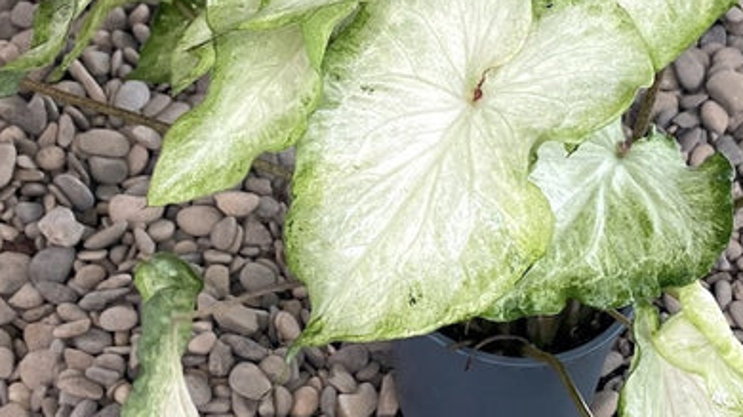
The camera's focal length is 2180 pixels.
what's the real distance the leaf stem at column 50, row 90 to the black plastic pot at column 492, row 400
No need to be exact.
0.3 metres
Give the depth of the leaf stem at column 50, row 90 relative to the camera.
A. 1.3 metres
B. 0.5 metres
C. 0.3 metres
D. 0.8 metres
A. 1.3 metres
